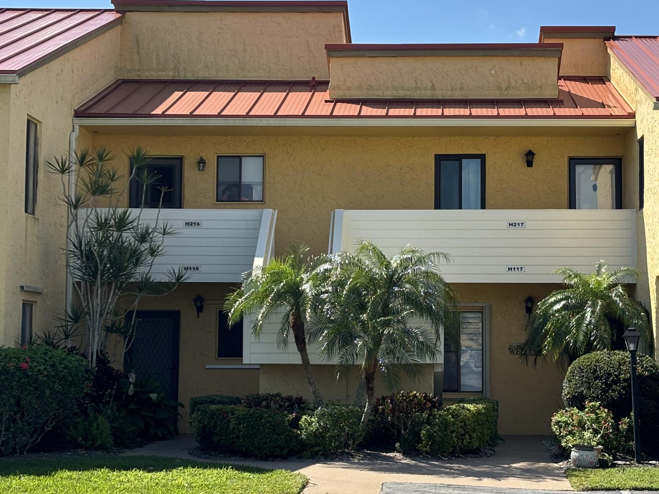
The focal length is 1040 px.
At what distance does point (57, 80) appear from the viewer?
60.3 ft

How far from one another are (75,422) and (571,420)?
7.40m

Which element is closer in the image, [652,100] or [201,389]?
[652,100]

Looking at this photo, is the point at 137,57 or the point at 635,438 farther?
the point at 137,57

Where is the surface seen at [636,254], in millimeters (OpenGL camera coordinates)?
(5289, -134, -17685)

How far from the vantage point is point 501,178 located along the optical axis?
64.4 feet

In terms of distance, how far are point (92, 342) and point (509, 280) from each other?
7.09 meters

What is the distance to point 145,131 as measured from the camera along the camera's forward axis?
19.9 m

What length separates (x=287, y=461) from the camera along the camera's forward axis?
15241 millimetres

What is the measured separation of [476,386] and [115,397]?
6.47 metres

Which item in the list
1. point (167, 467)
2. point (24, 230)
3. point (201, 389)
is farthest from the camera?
point (201, 389)

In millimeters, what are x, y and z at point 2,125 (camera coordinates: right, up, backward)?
(-4973, 1855, -16190)

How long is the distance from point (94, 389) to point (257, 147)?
5671mm

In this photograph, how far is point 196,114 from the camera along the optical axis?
19.1 metres

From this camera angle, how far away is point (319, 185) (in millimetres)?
19856

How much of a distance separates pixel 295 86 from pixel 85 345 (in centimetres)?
697

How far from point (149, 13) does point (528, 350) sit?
1113cm

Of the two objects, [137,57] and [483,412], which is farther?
[137,57]

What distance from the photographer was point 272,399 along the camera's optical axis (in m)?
16.5

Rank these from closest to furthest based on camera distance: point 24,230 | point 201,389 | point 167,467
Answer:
point 167,467 → point 24,230 → point 201,389

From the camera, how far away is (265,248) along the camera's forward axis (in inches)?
704

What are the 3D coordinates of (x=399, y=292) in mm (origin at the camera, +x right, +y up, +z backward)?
(1052, -681, -15634)

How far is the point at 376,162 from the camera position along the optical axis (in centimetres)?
1986
